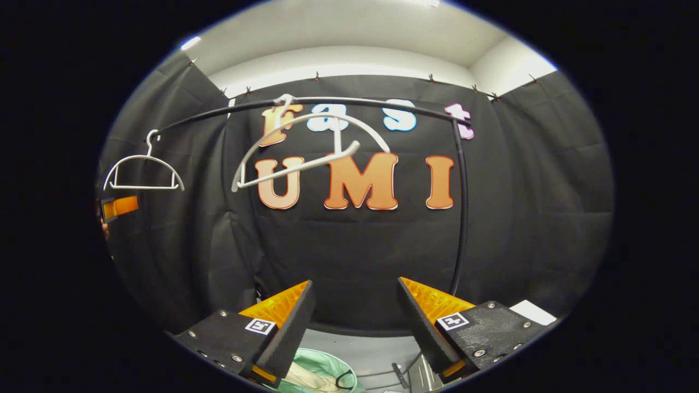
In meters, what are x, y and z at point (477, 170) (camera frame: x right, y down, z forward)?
(0.796, -0.220, 0.881)

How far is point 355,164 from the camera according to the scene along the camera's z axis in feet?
2.91

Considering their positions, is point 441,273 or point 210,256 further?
point 441,273

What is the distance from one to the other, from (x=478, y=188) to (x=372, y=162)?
692mm

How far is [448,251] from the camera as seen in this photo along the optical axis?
2.840 ft

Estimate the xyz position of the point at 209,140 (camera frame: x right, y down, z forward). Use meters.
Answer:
(-0.938, -0.455, 0.796)

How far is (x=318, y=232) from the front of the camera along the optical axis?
92.6cm

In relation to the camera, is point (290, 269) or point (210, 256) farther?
point (290, 269)

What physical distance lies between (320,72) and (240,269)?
169.7 centimetres

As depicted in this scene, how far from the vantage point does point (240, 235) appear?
0.94m

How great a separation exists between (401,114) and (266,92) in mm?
1004

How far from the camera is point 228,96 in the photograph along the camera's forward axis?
0.94m

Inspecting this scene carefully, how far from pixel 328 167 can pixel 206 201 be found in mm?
779

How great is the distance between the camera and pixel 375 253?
35.55 inches

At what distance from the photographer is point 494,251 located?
849mm

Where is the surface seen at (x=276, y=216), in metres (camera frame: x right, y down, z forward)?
(-0.443, 0.105, 0.950)

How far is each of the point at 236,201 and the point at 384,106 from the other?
3.380 feet

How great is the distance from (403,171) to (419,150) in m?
0.18

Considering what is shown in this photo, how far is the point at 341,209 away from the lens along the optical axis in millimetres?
903

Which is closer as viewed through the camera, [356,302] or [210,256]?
[210,256]

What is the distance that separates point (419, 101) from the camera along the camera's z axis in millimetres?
919
